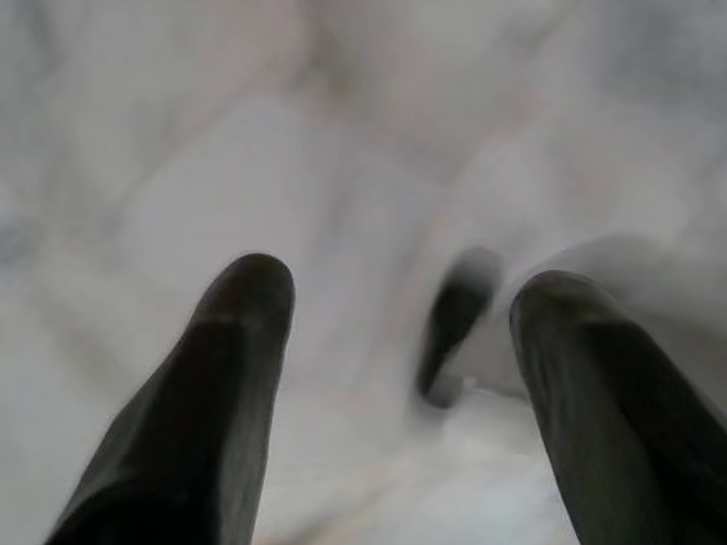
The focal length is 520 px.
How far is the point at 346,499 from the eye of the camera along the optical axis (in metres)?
0.640

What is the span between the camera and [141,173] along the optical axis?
637 millimetres

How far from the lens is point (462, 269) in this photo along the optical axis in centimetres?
64.5

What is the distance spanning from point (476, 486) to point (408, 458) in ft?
0.300

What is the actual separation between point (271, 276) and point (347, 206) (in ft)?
1.798

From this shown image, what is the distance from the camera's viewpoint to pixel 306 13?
64.6 cm

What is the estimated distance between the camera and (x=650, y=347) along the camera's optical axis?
72mm

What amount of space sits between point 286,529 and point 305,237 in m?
0.359

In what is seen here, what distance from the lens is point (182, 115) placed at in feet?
2.099

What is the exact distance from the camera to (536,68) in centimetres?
65.4

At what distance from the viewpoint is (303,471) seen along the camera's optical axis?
638mm

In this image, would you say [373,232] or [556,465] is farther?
[373,232]

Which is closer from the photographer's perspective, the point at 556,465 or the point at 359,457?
the point at 556,465

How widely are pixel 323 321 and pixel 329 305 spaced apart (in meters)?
0.022

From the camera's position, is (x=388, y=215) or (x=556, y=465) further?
(x=388, y=215)

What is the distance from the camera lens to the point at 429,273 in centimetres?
64.4

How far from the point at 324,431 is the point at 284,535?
0.137 metres

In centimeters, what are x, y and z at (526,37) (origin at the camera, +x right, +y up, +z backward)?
(20.7, 29.8, -65.4)

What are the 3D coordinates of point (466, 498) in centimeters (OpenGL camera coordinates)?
(12.7, -27.9, -64.4)

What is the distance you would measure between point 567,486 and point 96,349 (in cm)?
66.0

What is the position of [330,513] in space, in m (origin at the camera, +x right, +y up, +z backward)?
(-0.040, -0.296, -0.640)
